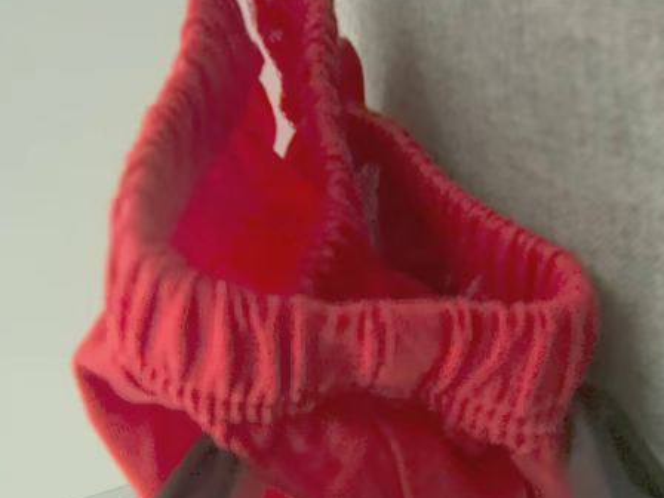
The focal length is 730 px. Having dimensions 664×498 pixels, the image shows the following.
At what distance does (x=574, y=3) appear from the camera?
91 millimetres

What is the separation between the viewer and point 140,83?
23.71 inches

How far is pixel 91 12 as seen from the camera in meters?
0.578

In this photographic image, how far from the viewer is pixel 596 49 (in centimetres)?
8.9

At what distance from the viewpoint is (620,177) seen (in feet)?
0.297

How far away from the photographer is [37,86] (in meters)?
0.587
